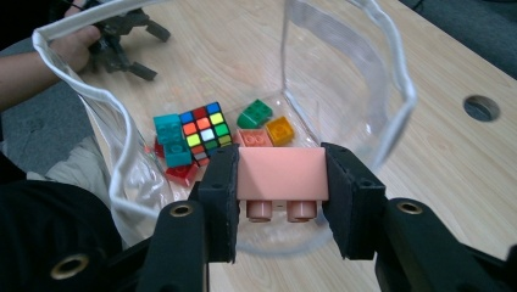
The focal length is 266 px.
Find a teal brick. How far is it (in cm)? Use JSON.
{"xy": [171, 139], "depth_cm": 34.2}
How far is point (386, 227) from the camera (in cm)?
6.9
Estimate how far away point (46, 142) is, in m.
1.155
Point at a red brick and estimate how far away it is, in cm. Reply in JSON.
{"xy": [181, 174], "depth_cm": 34.5}
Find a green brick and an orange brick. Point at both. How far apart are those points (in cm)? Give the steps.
Green brick: pixel (257, 112), depth: about 38.4 cm
Orange brick: pixel (280, 129), depth: about 37.1 cm
Offset in the image plane: about 4.1 cm
Depth offset = 38.4 - 37.1 = 1.3 cm
Total distance = sqrt(offset in the image plane^2 + depth offset^2) = sqrt(4.1^2 + 1.3^2) = 4.3 cm
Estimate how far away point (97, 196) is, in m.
0.422
